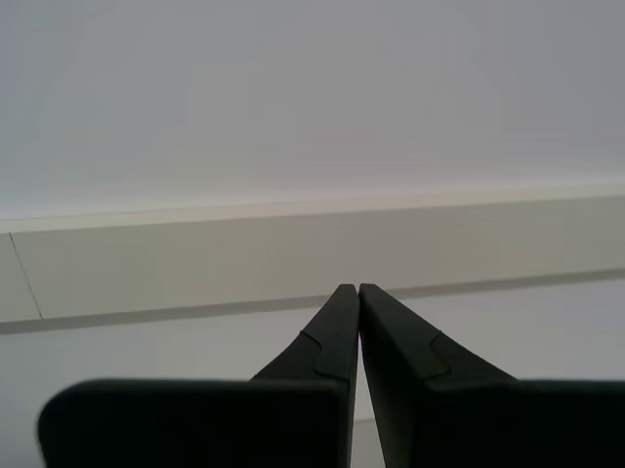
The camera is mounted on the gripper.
Comparing the spot at pixel <228, 69> and the spot at pixel <388, 177>, the smaller distance from the camera belongs to the spot at pixel <228, 69>.
The spot at pixel <273, 173> is at a depth of 0.449 metres.
In the comparison between the spot at pixel <155, 58> and the spot at pixel <369, 149>, the closer to the camera is the spot at pixel <155, 58>.
The spot at pixel <249, 166> is at a depth of 0.443 metres.
The spot at pixel <78, 207> lies at roughly 0.440 metres from the camera.
